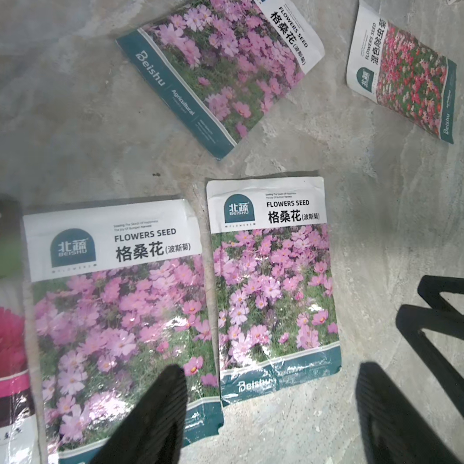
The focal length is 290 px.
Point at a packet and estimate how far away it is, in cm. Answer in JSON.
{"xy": [278, 322], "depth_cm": 26.0}
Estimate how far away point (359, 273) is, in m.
0.303
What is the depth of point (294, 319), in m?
0.265
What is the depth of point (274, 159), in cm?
27.6
